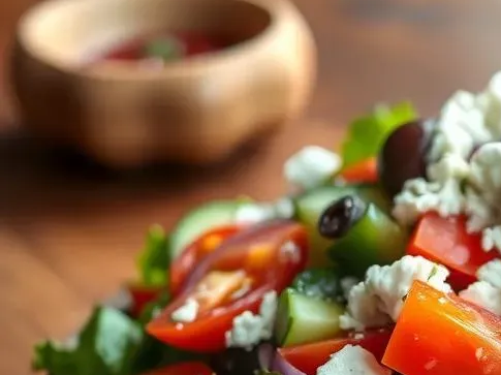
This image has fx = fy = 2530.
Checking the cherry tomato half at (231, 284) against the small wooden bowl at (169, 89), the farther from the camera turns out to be the small wooden bowl.
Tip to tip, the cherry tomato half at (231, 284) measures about 56 millimetres.
